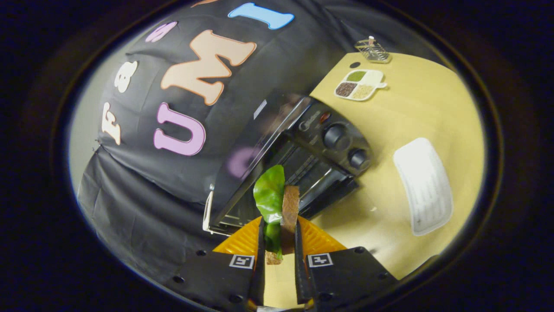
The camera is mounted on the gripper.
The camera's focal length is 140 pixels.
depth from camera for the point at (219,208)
The estimated depth of the point at (219,208) from the camera is 0.222 m.
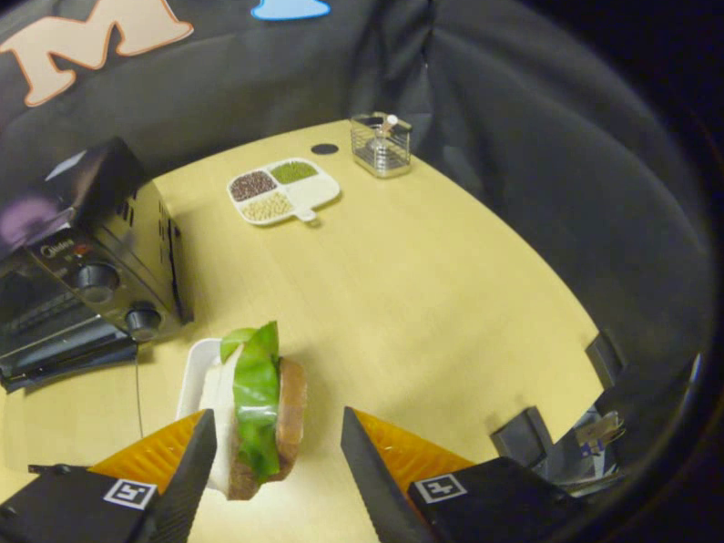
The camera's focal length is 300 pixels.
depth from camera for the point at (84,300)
The estimated depth of the point at (84,300) from the camera is 0.166 m.
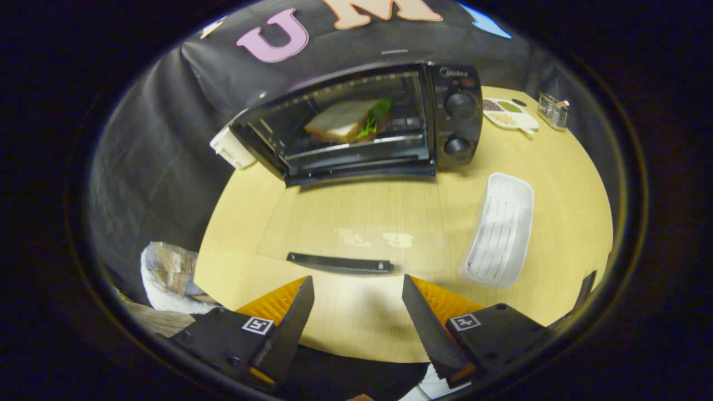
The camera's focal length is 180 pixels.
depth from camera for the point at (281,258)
The estimated depth of the point at (281,258) from the camera is 0.288 m.
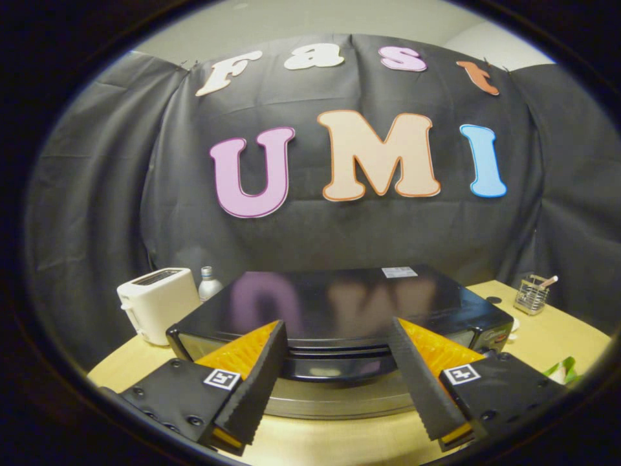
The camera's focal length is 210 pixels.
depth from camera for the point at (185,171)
The estimated depth of the point at (185,171) from the camera is 0.630 m.
